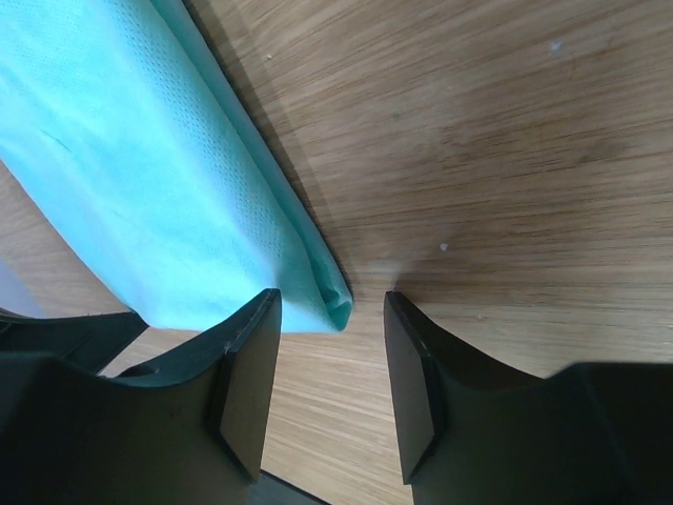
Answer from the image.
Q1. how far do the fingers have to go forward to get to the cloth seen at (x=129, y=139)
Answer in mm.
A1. 63 mm

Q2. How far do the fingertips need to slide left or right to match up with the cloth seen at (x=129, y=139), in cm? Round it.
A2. 8 cm to the left

